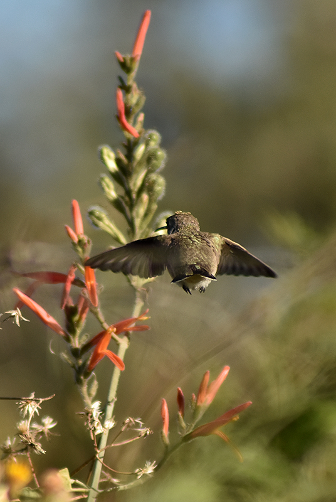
The range from the camera to the green flower bud near <106, 224> is 40.8 centimeters.
The picture puts the red tubular flower near <46, 280> at a depth of 39.6 centimeters.
The picture puts the hummingbird at a depth of 41.9 centimeters.
In camera coordinates, point <187, 230> has a depth of 42.6 centimeters.
In this image, the depth of point <200, 250> is roughly 42.6 centimeters.
Looking through the camera, point <136, 182> is about 40.6 centimeters away.
